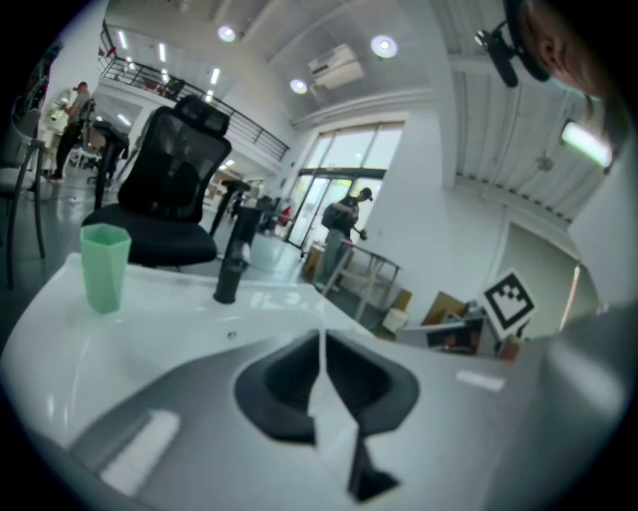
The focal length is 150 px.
[INFO] the point at (416, 215) camera range: 2.32 metres
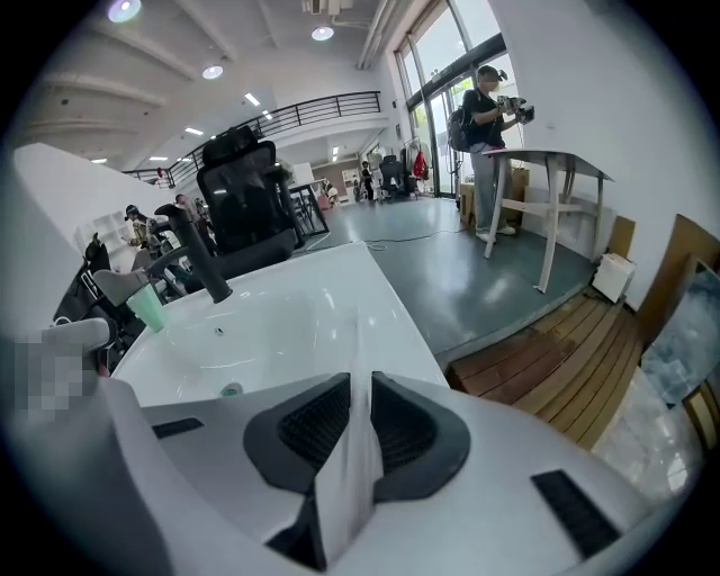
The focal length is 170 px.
[INFO] the point at (357, 210) camera range: 3.48 metres
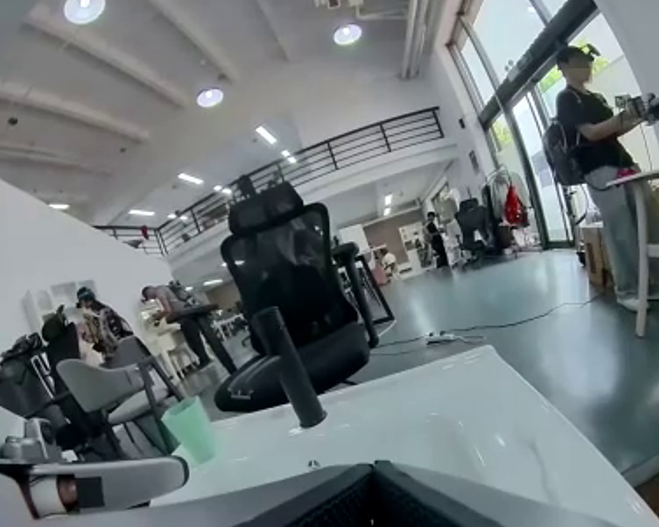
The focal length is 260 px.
[INFO] the point at (437, 393) camera range: 0.30 metres
